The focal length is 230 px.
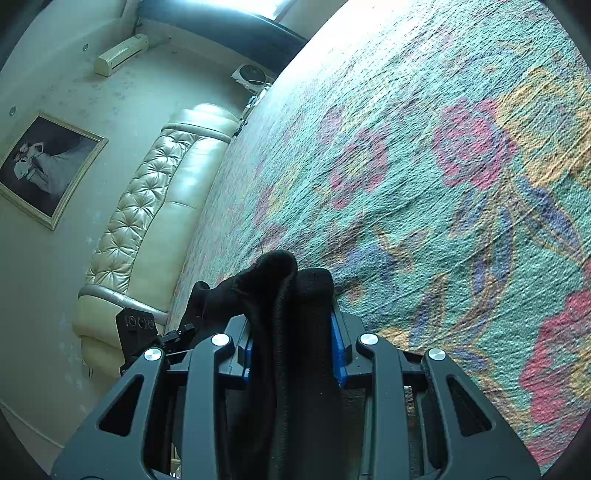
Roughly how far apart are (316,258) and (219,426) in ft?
0.55

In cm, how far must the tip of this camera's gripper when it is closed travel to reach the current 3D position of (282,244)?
14.5

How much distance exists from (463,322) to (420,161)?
0.354 feet

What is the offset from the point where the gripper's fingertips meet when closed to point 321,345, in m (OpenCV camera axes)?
(0.009, 0.011, -0.033)

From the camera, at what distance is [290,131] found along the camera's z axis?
42.0 cm

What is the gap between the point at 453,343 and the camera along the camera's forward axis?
8.1 cm

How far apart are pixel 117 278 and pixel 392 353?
1.51 m

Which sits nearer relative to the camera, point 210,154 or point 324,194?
point 324,194

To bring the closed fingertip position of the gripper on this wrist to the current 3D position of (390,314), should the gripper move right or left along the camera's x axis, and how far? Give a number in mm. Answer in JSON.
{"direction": "right", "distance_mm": 52}

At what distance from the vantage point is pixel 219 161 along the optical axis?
157.6 centimetres

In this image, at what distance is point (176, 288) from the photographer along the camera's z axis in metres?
1.15

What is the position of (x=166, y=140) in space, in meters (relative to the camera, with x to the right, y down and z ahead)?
(-1.128, -0.856, 1.534)

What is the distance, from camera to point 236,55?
248.8 centimetres

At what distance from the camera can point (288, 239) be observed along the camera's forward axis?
0.856ft

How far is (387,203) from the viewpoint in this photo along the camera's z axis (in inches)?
5.93

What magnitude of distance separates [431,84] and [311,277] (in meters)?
0.19

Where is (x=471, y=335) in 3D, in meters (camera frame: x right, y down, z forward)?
(0.079, 0.043, 0.074)

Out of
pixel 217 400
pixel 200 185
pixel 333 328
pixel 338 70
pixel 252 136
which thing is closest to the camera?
pixel 217 400

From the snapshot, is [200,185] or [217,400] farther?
[200,185]

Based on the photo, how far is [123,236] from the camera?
1.16 metres

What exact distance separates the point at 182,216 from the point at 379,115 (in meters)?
1.40

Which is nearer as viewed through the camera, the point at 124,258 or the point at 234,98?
the point at 124,258

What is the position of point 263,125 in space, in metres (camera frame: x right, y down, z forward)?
(-0.132, -0.432, 0.751)

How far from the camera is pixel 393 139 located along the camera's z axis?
0.533 feet

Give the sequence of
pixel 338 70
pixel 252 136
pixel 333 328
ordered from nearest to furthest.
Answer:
pixel 333 328 < pixel 338 70 < pixel 252 136

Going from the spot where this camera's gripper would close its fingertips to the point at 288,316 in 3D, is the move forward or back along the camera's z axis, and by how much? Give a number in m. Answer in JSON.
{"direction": "back", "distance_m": 0.030}

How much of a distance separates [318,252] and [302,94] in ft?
1.50
